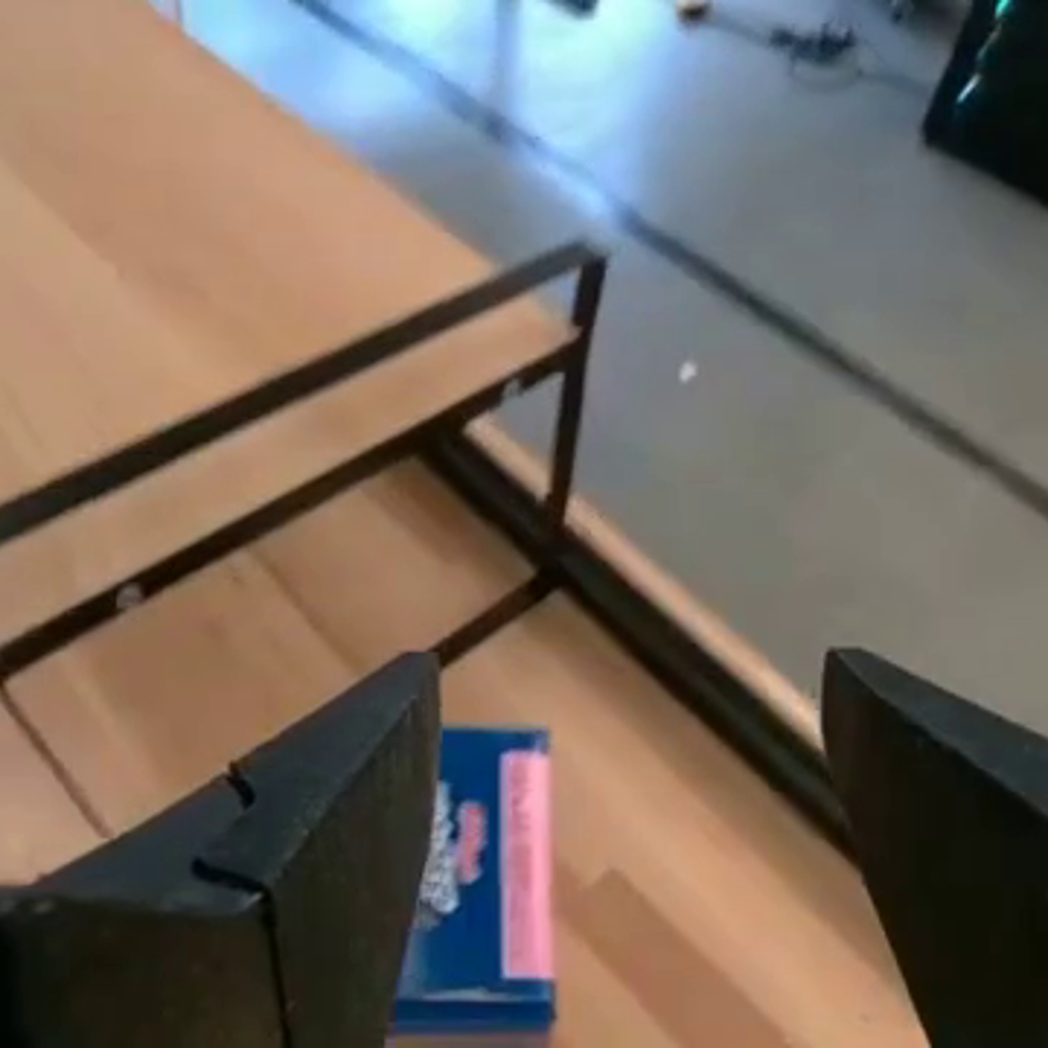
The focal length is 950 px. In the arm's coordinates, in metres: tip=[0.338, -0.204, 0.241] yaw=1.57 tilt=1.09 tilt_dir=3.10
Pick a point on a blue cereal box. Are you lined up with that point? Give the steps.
Blue cereal box: pixel (481, 947)
Where the gripper would land if lowered straight down: (551, 1006)
Gap right in the image: about -0.017 m
Gap up in the image: about 0.010 m
Image right, in the arm's axes = (cos(yaw), sin(yaw)) = (cos(1.57), sin(1.57)) = (0.001, 1.000)
Image up, in the arm's axes = (-sin(yaw), cos(yaw)) = (-1.000, 0.001)
Move = gap right * image right + gap up * image up = -0.017 * (0.001, 1.000) + 0.010 * (-1.000, 0.001) = (-0.010, -0.017) m
New position = tip + move = (0.338, -0.204) + (-0.010, -0.017) = (0.328, -0.221) m
Distance to move = sqrt((-0.010)^2 + (-0.017)^2) = 0.01972 m
Lined up (within 0.02 m)? 0.01972 < 0.02, so yes
